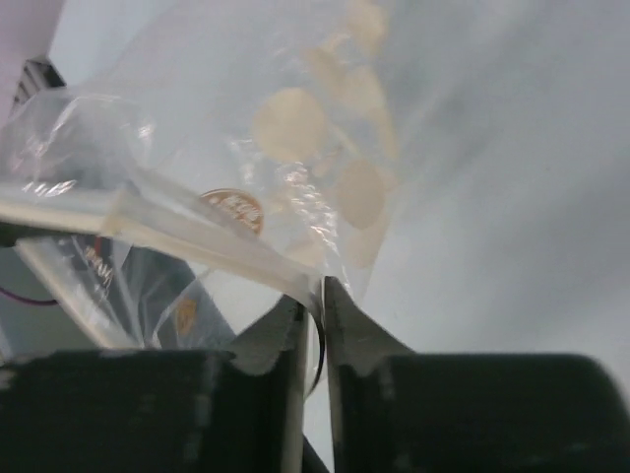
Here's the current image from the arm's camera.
Input: closest to cam between the spot at pixel <479, 117> and the spot at pixel <189, 33>?
A. the spot at pixel <479, 117>
B. the spot at pixel <189, 33>
Output: A.
Input: which one is more distant the spot at pixel <323, 455> or the spot at pixel <570, 348>
A. the spot at pixel <570, 348>
B. the spot at pixel <323, 455>
Output: B.
Input: Next: depth of the spot at pixel <263, 101> minus depth of the spot at pixel <486, 312>.
A. 5.8 cm
B. 12.3 cm
C. 8.5 cm
Output: C.
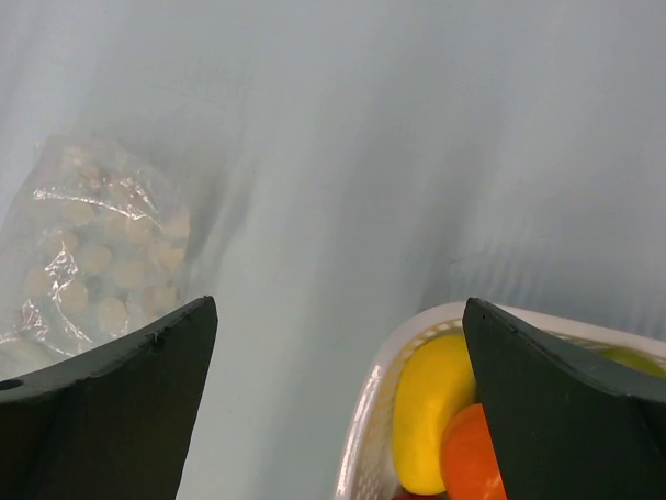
Input: which one is more distant the spot at pixel <384, 428> or the spot at pixel <280, 440>
A. the spot at pixel <384, 428>
B. the spot at pixel <280, 440>
Output: B.
Input: Next: depth of the spot at pixel <29, 50> minus depth of the spot at pixel <267, 28>.
A. 14.5 cm
B. 7.0 cm
Output: B.
